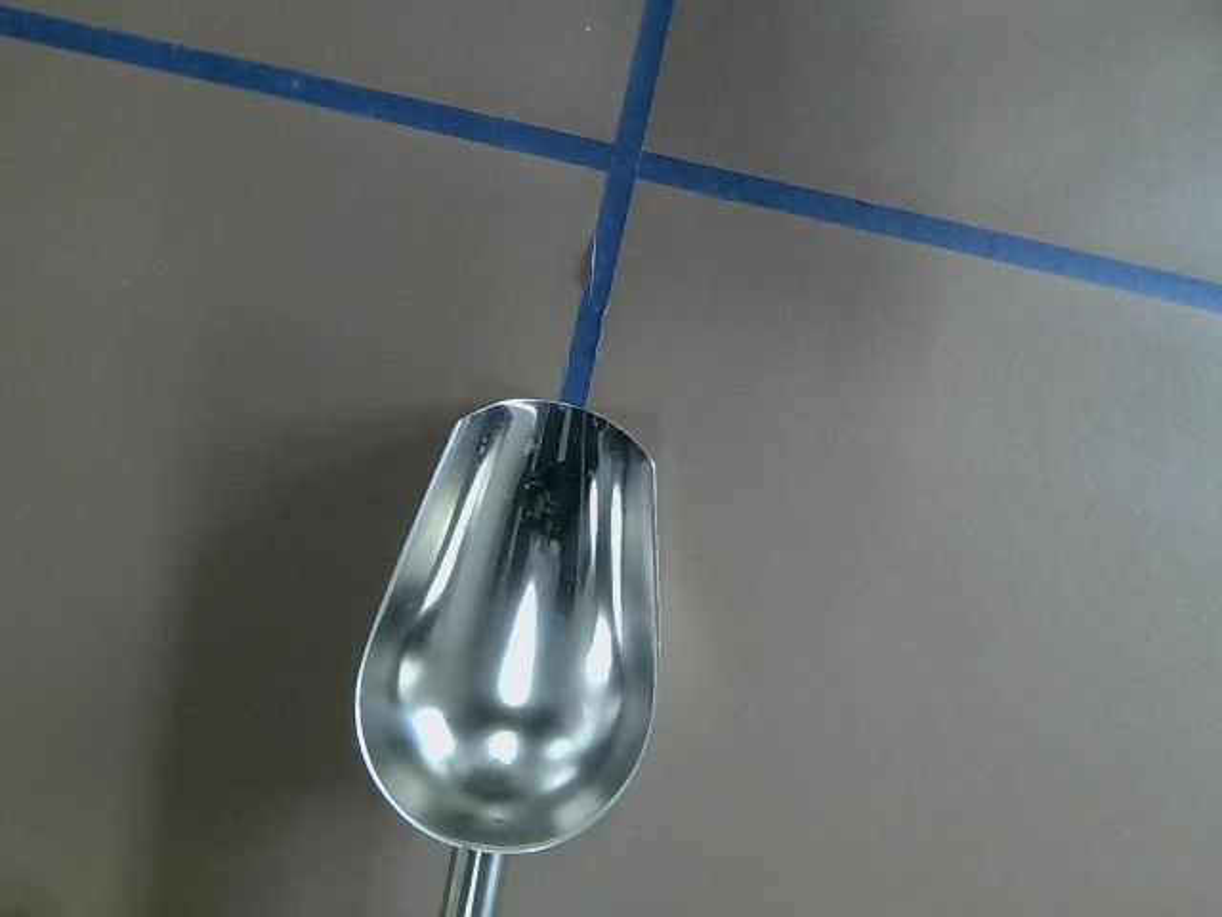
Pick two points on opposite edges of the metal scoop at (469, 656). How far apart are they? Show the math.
Real size ≈ 9.8 cm
Opposite edges: (367, 647), (656, 673)
Size in pixels = √((656 - 367)² + (673 - 647)²) = 290 px
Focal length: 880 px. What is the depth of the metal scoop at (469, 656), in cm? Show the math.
Distance from the camera = focal length · real size / size in pixels = 880 · 9.8 / 290 = 29.7 cm
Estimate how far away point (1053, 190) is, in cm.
32.6
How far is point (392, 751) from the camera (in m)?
0.288
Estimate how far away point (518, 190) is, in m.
0.318
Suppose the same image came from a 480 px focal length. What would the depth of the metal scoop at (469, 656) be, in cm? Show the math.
Distance from the camera = focal length · real size / size in pixels = 480 · 9.8 / 290 = 16.2 cm
